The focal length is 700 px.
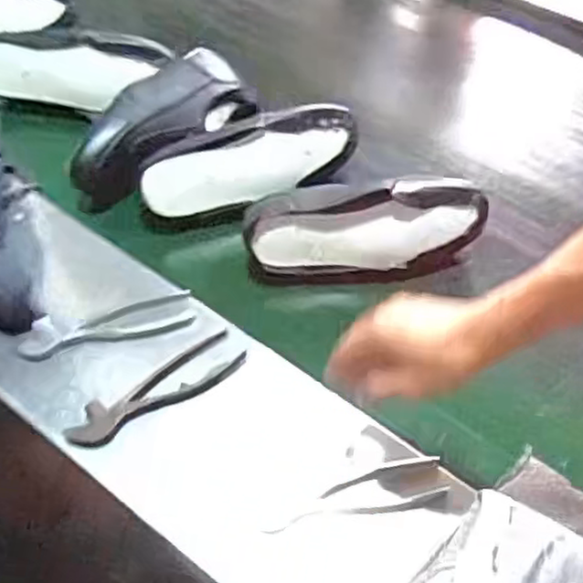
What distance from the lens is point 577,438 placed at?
0.699 m

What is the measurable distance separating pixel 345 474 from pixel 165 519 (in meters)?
0.177

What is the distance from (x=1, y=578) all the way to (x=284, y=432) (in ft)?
3.296

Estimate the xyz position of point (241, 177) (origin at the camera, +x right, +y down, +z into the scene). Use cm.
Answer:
(-5.9, -13.3, 93.1)

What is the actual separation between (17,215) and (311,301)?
38.8 cm

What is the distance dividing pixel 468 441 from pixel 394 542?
0.490 feet

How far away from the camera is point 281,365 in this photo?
741 mm

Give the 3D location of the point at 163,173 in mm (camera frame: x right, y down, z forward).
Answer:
(-152, -133, 909)

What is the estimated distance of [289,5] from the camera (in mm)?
1288

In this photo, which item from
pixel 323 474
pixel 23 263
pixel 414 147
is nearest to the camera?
pixel 323 474

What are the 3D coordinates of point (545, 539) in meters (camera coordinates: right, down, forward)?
(0.210, 0.204, 0.535)

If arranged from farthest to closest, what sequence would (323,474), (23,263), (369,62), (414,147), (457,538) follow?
(369,62) > (414,147) > (23,263) > (323,474) > (457,538)

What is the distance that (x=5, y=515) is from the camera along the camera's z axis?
1.480 metres

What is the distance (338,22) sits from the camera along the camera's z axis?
4.166 ft

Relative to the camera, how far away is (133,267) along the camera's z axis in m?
0.854

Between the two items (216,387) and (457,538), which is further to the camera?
(216,387)

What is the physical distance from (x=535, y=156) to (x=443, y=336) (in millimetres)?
572

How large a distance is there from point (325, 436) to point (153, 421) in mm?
176

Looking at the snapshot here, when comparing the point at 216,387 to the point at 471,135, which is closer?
the point at 216,387

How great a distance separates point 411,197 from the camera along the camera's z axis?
2.729ft

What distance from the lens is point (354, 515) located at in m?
0.636

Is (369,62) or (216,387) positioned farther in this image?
(369,62)

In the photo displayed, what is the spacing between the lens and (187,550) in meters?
0.614
